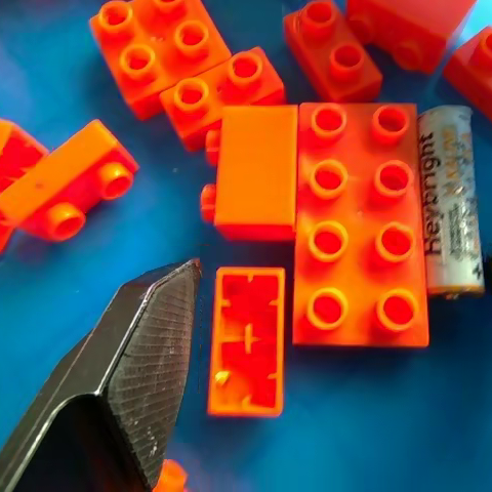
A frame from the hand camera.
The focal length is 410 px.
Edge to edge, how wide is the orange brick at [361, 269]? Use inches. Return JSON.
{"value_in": 1}
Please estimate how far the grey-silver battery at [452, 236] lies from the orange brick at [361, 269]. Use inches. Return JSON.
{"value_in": 1}
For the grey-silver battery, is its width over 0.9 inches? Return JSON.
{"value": false}
